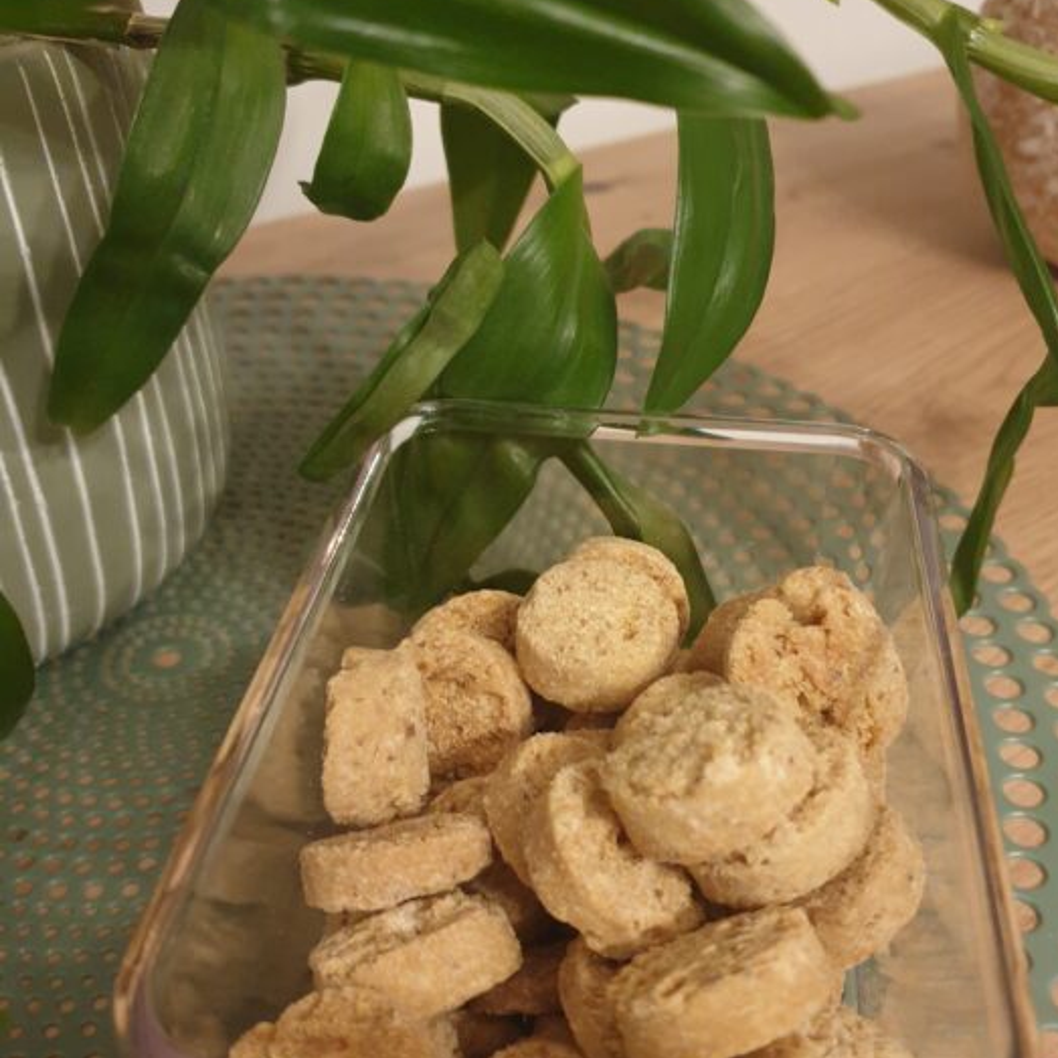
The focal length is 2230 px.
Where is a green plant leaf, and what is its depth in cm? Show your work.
Pixel: (170, 205)
Edge pixels: (81, 427), (243, 27)
Span in pixels = √((243 − 81)² + (427 − 27)²) = 432 px
Real span ≈ 7.1 cm
Distance = focal length × real span ÷ span in pixels = 2230 × 7.1 ÷ 432 = 36.7 cm
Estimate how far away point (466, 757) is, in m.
0.364
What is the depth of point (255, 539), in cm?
47.9
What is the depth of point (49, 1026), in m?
0.355
